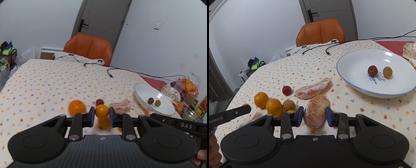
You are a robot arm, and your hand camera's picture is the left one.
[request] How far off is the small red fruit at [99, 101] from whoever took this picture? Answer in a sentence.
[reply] It's about 10.2 inches away.
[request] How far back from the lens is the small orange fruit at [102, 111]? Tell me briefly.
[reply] About 5.7 inches.
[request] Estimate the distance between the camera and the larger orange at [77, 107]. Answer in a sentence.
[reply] It's about 7.7 inches away.
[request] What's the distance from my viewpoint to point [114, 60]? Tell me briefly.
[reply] Estimated at 72.5 inches.
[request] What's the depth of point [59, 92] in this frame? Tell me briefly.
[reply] Depth: 10.3 inches.
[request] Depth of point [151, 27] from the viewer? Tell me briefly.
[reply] Looks like 40.6 inches.
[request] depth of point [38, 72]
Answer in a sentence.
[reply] Its depth is about 12.4 inches.
